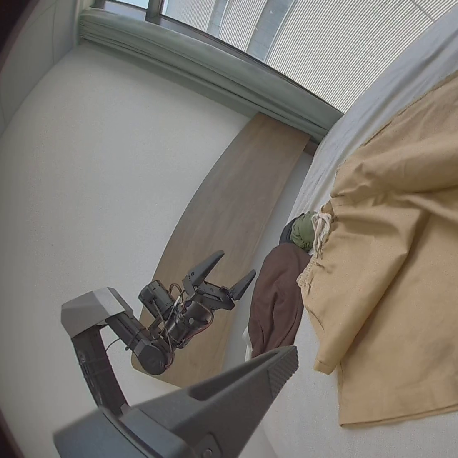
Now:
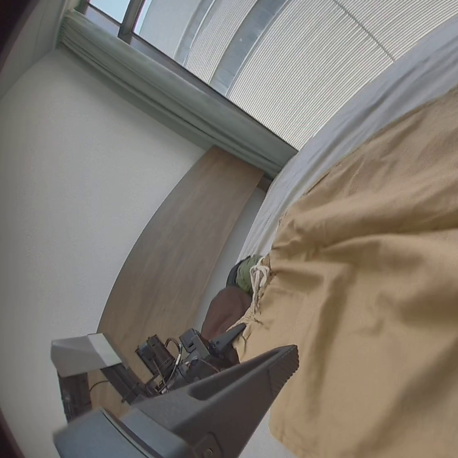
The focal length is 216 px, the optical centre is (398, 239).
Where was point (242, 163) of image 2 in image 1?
[287, 129]
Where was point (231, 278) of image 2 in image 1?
[284, 236]
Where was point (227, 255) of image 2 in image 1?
[276, 218]
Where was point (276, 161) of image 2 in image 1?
[322, 124]
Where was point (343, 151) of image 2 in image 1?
[401, 104]
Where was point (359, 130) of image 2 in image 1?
[417, 82]
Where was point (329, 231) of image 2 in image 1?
[411, 169]
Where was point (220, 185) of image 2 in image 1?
[267, 150]
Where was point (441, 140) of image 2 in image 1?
out of view
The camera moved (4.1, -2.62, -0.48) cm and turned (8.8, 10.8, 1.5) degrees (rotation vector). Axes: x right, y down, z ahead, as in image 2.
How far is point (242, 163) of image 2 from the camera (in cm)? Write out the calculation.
Same point in image 1: (287, 129)
Lens distortion: too large to triangulate
Depth ~ 115.3 cm
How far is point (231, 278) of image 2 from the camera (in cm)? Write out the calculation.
Same point in image 1: (284, 236)
Lens distortion: too large to triangulate
Depth ~ 51.3 cm
